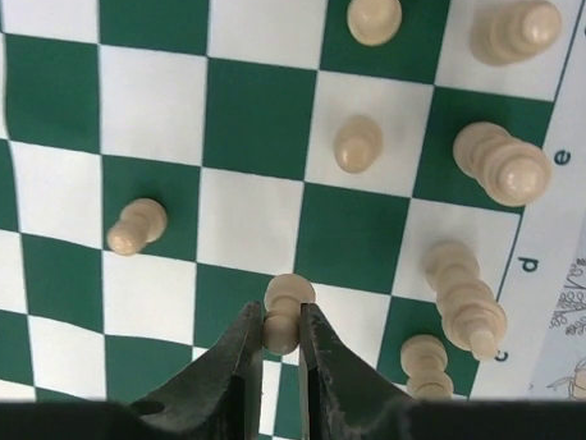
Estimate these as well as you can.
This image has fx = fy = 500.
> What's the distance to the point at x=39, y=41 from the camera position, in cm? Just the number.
17.4
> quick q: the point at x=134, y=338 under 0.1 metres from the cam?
no
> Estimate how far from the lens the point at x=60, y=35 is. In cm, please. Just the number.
17.3
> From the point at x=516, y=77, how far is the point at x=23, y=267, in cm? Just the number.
19.5
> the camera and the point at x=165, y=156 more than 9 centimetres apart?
yes
